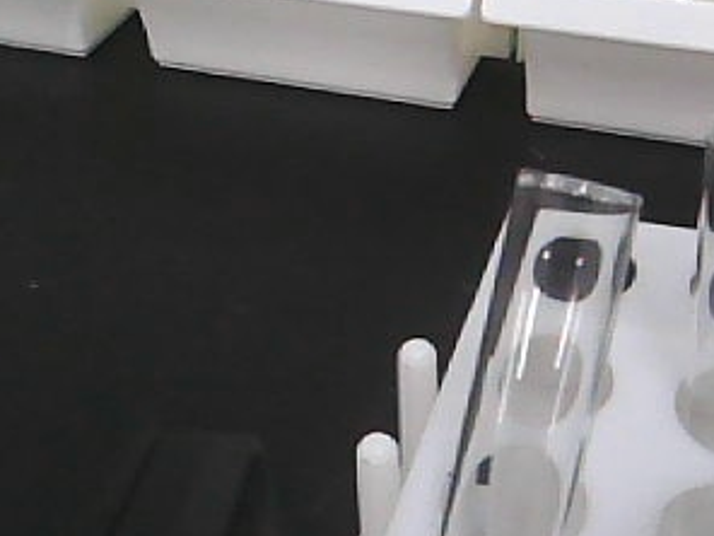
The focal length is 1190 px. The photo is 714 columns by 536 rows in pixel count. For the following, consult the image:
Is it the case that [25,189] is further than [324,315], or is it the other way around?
[25,189]

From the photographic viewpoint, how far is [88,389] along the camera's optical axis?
35.4cm

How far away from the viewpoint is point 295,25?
0.456 meters

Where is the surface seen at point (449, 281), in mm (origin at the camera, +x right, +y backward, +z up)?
(30, -380, -4)

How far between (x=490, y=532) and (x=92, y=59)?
37.9 centimetres

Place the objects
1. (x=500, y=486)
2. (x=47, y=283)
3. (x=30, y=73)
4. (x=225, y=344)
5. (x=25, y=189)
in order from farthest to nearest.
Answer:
1. (x=30, y=73)
2. (x=25, y=189)
3. (x=47, y=283)
4. (x=225, y=344)
5. (x=500, y=486)

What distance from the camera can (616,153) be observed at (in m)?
0.431

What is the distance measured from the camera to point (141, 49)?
51.1cm

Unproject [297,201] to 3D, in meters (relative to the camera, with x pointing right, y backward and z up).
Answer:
(-0.020, -0.419, 0.023)

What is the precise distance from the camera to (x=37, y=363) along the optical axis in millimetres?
364

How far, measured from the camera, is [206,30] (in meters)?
0.474

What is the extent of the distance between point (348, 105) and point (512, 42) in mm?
74

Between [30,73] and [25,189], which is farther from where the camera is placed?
[30,73]

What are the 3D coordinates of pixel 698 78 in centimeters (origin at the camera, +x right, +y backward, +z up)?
(12.0, -40.7, 6.7)

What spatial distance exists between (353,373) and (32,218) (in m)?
0.137

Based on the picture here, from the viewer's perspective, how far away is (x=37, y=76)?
19.58 inches

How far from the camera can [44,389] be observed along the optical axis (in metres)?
0.355

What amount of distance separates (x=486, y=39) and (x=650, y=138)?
0.080 m

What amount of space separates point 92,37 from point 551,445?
380 millimetres

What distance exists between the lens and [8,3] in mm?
498

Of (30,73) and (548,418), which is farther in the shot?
(30,73)

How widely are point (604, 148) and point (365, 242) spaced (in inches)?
4.03

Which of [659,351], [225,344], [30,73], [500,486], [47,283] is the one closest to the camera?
[500,486]
